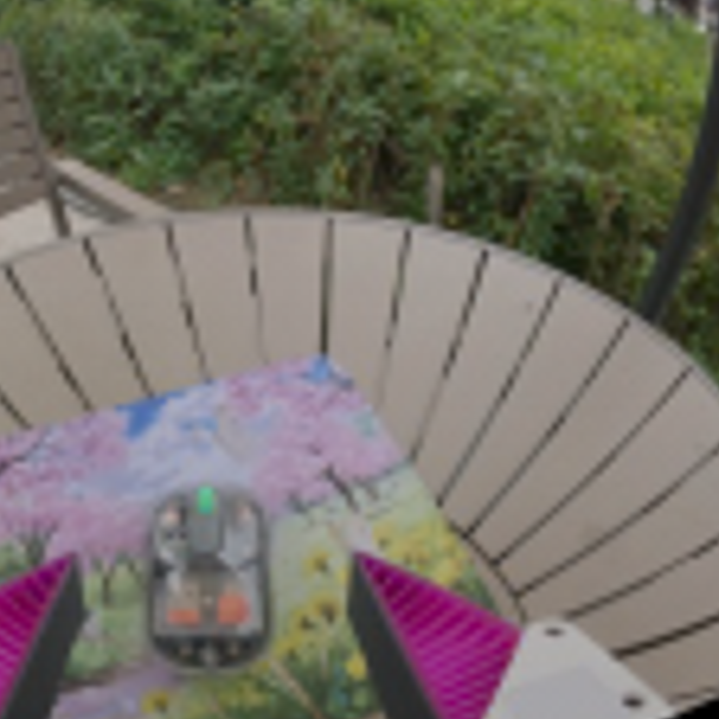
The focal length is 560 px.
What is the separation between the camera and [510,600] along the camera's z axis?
0.908 feet

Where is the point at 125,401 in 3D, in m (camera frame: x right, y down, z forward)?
(-0.146, 0.027, 0.332)

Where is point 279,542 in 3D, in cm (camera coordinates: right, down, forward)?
(-3.8, 9.5, 28.0)

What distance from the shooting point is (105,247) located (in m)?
0.45

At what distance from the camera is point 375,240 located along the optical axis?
0.50 metres

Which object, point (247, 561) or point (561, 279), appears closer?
point (247, 561)

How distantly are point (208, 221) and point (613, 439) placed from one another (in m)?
0.39

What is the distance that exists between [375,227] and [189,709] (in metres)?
0.43

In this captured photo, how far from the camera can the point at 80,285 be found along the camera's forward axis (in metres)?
0.41

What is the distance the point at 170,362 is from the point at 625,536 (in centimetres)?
32.3

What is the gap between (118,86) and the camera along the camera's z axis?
1927 mm

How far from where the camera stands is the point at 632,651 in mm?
258

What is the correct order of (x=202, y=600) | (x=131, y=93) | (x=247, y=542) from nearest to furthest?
(x=202, y=600) < (x=247, y=542) < (x=131, y=93)

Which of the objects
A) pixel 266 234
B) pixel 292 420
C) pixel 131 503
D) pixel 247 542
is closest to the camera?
pixel 247 542

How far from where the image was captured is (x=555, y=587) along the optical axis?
0.932ft

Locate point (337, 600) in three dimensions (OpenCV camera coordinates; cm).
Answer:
(-0.6, 11.8, 26.1)

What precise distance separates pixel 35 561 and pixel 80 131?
2.26 m

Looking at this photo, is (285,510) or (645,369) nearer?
(285,510)

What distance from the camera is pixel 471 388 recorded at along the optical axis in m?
0.39

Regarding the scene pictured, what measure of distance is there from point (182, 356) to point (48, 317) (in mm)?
118

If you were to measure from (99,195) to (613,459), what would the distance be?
2.575 ft

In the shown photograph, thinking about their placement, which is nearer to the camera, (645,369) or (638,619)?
(638,619)

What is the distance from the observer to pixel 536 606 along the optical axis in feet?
0.90
